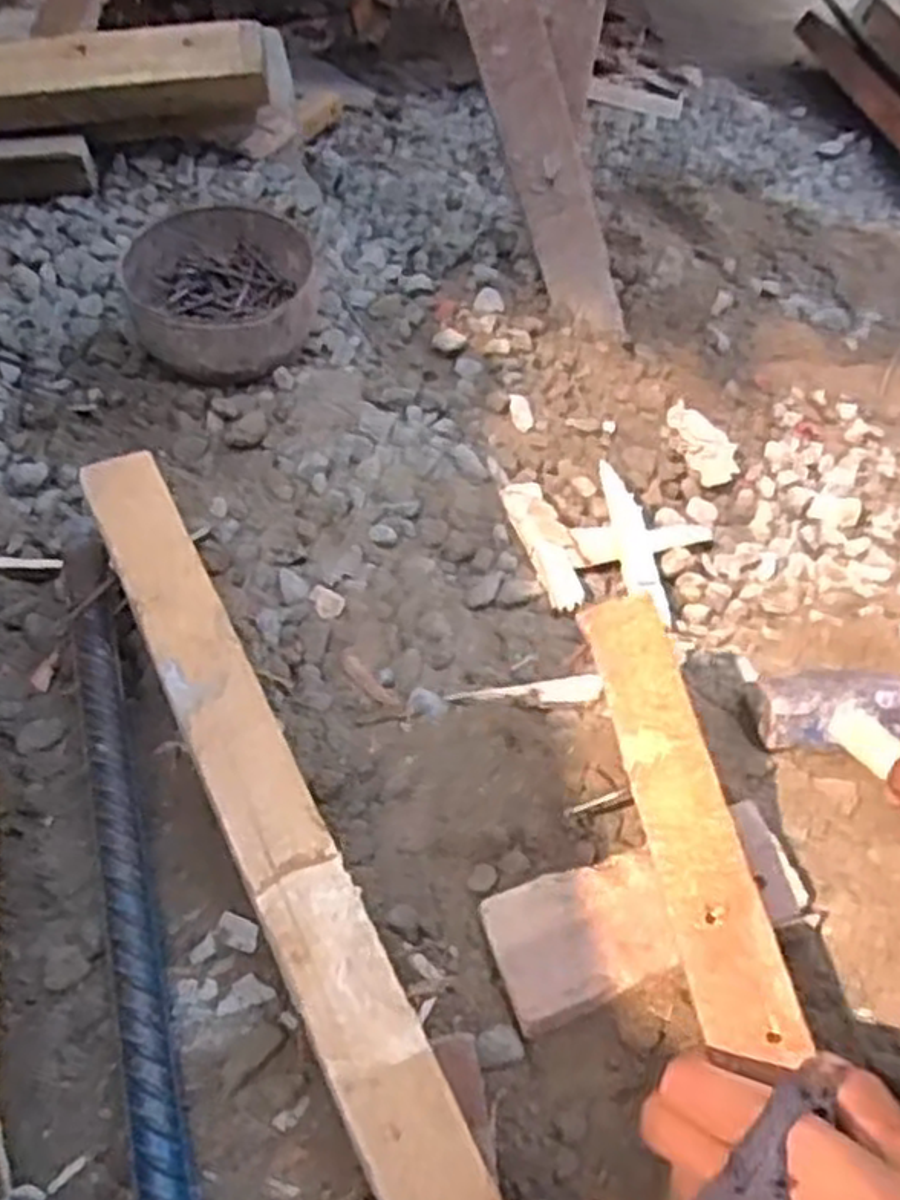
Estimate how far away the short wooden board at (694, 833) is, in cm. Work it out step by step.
Opposite edges: (612, 601), (768, 1065)
True span ≈ 21.7 cm
Span in pixels = √((768 - 612)² + (1065 - 601)²) = 490 px
Focal length ≈ 1040 px
Depth = focal length · true span / span in pixels = 1040 · 21.7 / 490 = 46.1 cm
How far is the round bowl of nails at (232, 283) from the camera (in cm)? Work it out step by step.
Opposite edges: (123, 294), (318, 294)
True span ≈ 14.4 cm
Span in pixels = 318 - 123 = 195 px
Depth = focal length · true span / span in pixels = 1040 · 14.4 / 195 = 76.8 cm
